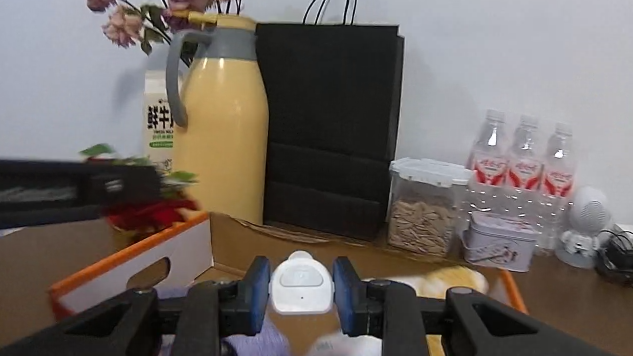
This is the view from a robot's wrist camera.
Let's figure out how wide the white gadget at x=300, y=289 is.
Best guess: 2.1 cm.

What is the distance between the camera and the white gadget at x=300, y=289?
About 12.5 cm.

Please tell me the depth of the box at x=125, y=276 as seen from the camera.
I'd say 28.3 cm.

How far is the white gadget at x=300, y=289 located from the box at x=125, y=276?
roughly 22.2 cm

